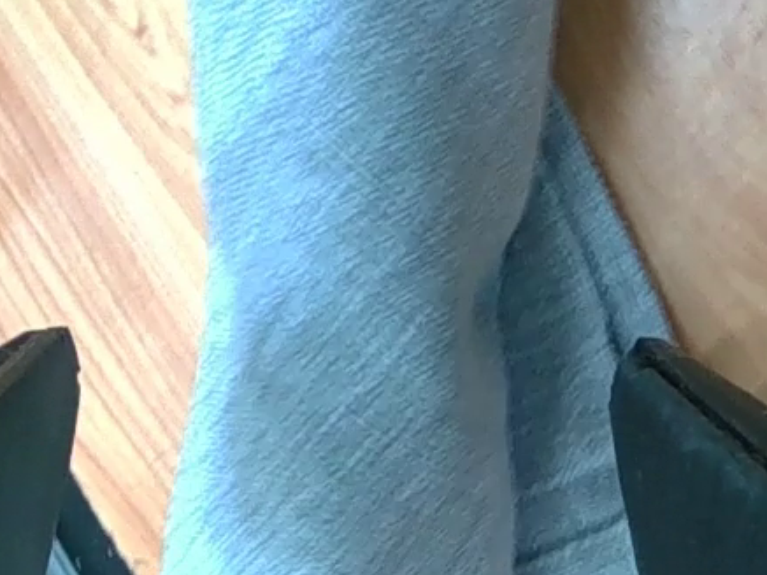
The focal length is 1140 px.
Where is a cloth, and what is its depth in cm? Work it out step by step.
Pixel: (399, 530)
Edges: (209, 232), (627, 238)
Size in the image = √((627 − 209)² + (238 − 232)²) = 418 px
Actual size ≈ 6.2 cm
Distance from the camera = focal length × actual size / size in the image = 1140 × 6.2 / 418 = 16.9 cm
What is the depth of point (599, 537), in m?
0.178
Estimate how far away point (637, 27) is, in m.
0.164
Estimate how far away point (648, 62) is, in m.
0.164
